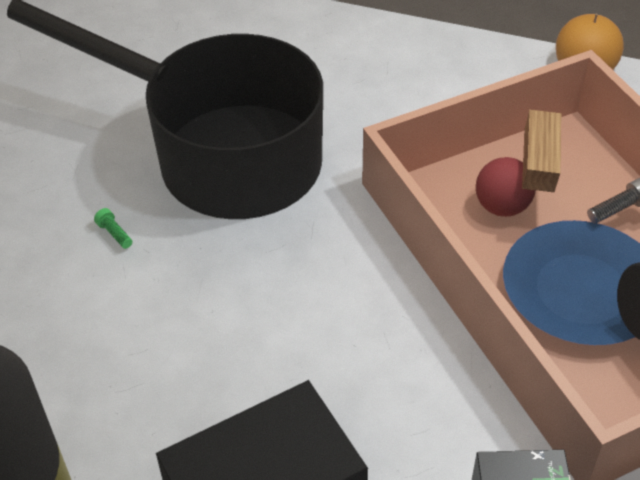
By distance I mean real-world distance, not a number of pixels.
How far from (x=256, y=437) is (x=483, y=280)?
8.93 inches

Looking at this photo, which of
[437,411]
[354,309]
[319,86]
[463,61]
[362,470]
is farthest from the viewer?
[463,61]

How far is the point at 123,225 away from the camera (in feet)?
3.352

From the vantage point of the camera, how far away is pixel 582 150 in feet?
3.534

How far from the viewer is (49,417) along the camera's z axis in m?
0.879

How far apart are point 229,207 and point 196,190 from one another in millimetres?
35

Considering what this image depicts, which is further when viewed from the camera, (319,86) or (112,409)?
(319,86)

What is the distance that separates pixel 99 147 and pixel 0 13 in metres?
0.276

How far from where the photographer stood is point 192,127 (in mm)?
1107

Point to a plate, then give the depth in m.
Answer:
[571, 280], 0.959 m

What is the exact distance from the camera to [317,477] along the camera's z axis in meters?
0.789

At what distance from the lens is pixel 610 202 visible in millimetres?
982

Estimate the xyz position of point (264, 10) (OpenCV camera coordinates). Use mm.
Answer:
(-65, -271, 1247)

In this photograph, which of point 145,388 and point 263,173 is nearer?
point 145,388

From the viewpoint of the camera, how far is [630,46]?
2.640 metres

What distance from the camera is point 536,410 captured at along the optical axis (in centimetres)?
85.6

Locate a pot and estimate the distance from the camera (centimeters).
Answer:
[221, 113], 112.1 centimeters

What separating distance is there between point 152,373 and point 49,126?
346mm

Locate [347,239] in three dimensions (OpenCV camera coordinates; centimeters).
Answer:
(2.6, 0.0, 100.6)
